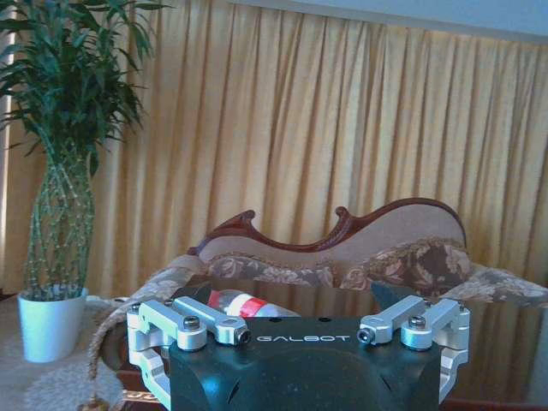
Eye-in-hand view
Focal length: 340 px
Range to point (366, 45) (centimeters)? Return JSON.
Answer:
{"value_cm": 252.6}
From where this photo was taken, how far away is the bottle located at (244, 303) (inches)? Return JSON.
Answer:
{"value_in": 21.4}
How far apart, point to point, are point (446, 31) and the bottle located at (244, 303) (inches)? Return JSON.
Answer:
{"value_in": 113.2}
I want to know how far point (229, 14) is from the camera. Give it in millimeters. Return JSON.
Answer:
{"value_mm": 2467}
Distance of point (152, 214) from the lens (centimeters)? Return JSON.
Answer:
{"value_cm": 253.4}
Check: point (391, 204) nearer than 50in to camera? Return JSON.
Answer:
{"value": false}
